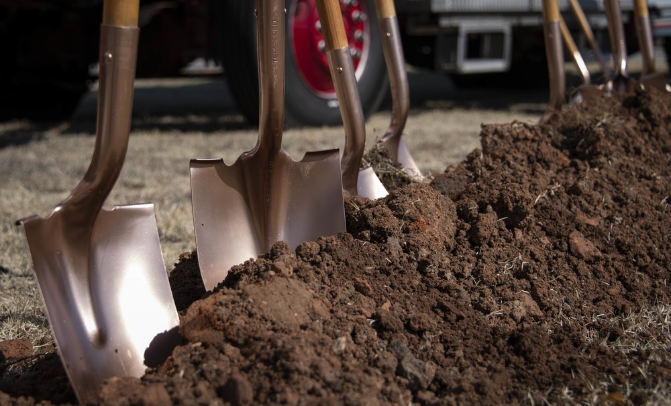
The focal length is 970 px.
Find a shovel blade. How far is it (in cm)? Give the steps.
Location: (262, 207)
Endpoints: (194, 230), (341, 179)
Size in the image = √((341 − 194)² + (230 − 179)²) = 156 px
Real size ≈ 23.0 cm
Distance = focal length × real size / size in the image = 970 × 23.0 / 156 = 143.0 cm
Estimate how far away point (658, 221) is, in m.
1.60
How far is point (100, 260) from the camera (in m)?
1.32
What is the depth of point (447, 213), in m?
1.51
